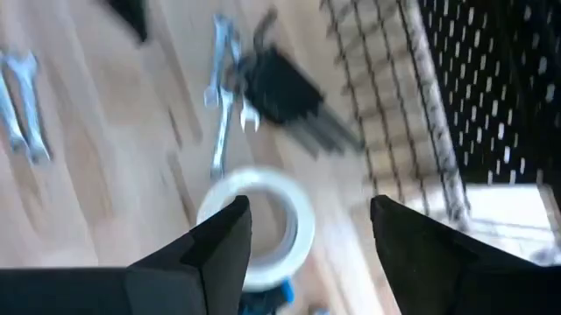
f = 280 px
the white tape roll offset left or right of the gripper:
24 mm left
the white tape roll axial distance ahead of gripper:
126 mm
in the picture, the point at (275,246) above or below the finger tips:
below
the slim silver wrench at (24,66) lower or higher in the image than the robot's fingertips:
higher
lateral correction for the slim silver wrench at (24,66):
left
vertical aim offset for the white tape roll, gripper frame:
142 mm down
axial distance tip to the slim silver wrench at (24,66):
191 mm
